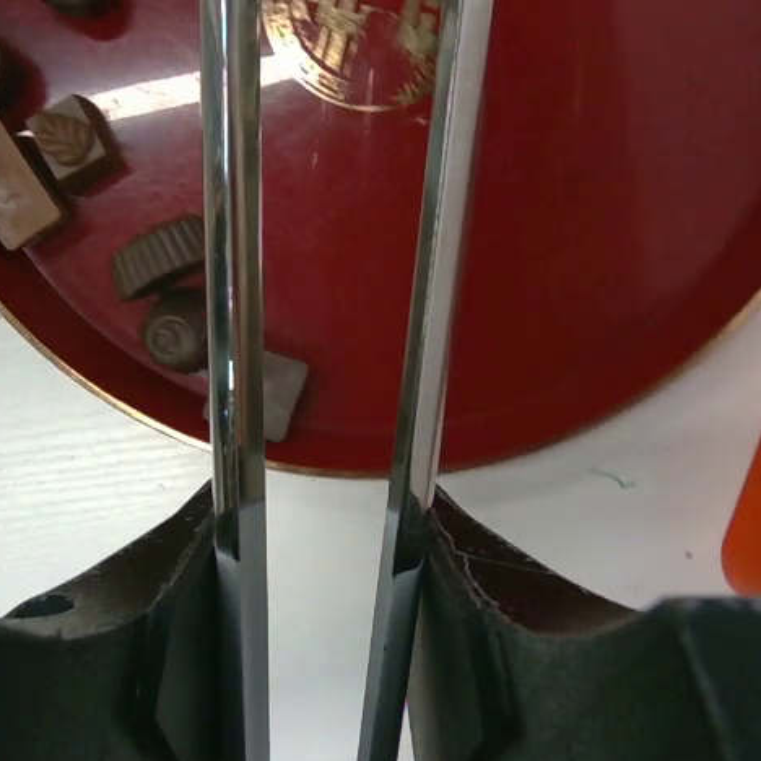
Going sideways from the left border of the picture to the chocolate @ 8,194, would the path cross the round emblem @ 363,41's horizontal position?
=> no
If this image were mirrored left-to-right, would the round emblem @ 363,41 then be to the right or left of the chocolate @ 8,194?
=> left
